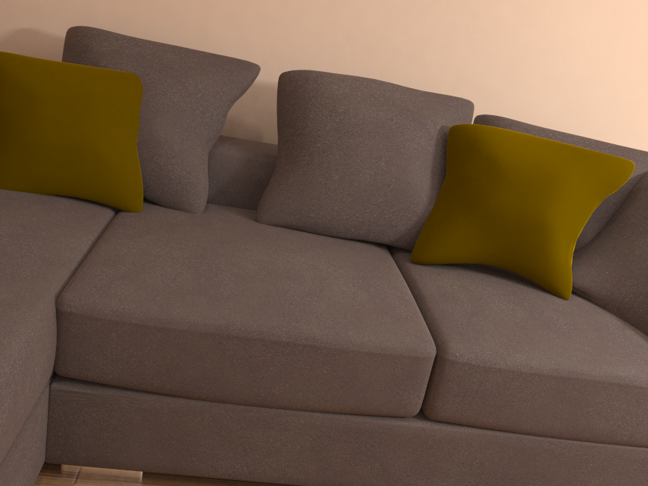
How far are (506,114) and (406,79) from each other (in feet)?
1.65

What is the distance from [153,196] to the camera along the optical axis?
2.40 meters

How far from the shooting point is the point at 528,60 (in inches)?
117

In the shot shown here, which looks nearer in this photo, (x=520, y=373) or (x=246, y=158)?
(x=520, y=373)

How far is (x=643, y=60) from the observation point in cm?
301

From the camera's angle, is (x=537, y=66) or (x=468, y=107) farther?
(x=537, y=66)

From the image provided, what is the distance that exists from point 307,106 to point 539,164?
33.1 inches

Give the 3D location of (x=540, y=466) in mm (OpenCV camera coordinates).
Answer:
(632, 653, 1941)

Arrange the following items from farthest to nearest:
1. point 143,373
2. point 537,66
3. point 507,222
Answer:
point 537,66 → point 507,222 → point 143,373

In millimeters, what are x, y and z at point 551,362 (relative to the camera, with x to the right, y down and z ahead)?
(630, 329, 1827)

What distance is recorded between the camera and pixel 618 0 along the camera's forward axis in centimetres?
290

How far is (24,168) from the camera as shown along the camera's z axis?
2.18 m

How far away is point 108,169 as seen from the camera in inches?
88.4

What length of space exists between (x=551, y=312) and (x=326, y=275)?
2.35 feet

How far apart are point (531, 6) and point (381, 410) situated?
78.0 inches

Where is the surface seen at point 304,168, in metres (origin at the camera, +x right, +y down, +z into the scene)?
(-0.07, -0.27, 2.38)

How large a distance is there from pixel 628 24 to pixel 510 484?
2124 mm

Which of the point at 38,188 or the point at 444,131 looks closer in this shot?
the point at 38,188

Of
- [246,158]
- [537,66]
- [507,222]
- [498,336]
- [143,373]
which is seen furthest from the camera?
[537,66]

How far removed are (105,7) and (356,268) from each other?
1586 millimetres

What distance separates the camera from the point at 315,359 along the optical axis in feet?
5.72

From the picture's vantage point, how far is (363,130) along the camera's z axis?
7.74ft

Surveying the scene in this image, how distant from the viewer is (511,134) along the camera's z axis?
7.75 feet
